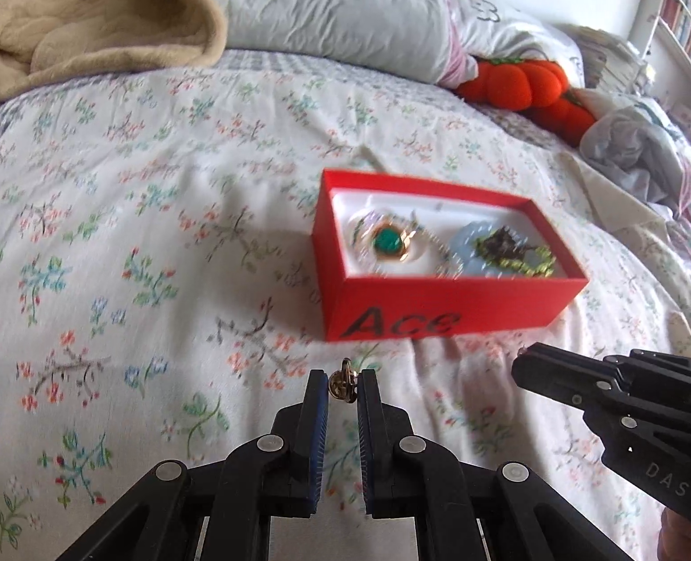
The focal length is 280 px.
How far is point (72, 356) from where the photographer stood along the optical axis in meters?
0.126

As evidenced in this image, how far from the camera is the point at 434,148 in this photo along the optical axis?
0.424 metres

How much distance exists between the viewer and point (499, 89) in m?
0.670

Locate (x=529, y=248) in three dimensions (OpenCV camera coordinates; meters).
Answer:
(0.133, -0.024, 0.211)

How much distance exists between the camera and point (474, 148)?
0.443 metres

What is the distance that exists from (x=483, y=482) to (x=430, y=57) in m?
0.771

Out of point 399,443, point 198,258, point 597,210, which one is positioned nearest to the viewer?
point 399,443

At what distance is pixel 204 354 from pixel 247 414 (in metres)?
0.038

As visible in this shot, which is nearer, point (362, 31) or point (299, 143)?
point (299, 143)

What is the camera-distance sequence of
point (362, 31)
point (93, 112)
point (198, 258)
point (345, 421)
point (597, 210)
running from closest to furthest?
point (345, 421)
point (198, 258)
point (93, 112)
point (597, 210)
point (362, 31)

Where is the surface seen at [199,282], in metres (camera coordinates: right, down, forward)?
(-0.087, 0.001, 0.184)

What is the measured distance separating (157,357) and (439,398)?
15.6cm

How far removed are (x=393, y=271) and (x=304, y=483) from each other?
0.136 meters

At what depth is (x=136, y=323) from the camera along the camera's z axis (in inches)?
6.06

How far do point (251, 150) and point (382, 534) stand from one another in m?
0.362

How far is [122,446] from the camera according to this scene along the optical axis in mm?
110

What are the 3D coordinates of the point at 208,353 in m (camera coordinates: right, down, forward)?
(-0.071, 0.037, 0.155)

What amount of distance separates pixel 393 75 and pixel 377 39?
11.5 cm

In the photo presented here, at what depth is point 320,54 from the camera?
600 mm

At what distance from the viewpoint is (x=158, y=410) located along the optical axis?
0.419 ft

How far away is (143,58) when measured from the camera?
0.317 metres

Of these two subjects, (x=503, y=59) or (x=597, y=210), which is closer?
(x=597, y=210)

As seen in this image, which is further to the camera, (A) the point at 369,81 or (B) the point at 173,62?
(A) the point at 369,81
